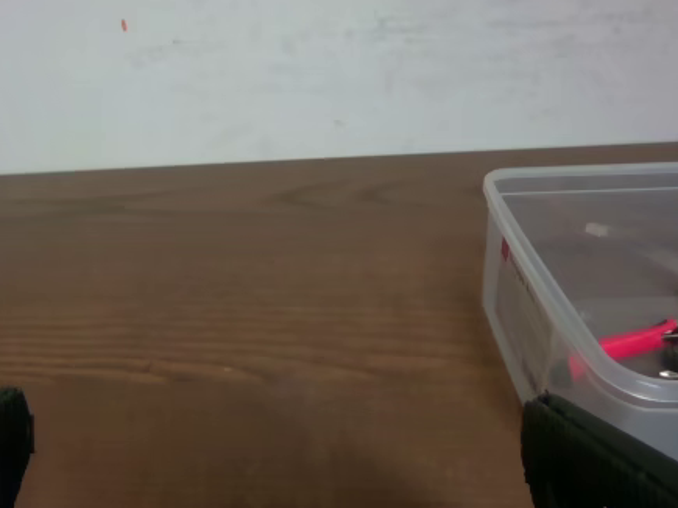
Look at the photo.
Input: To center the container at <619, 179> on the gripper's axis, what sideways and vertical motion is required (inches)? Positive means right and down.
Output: (+8.5, +1.3)
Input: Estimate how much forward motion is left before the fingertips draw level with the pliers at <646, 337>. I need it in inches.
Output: 6.8
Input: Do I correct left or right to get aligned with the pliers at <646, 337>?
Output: right
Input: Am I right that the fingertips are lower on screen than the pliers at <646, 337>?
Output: yep
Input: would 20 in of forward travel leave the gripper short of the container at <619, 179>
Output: nope
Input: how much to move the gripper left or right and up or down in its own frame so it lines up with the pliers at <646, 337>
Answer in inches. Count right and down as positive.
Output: (+8.7, +4.4)
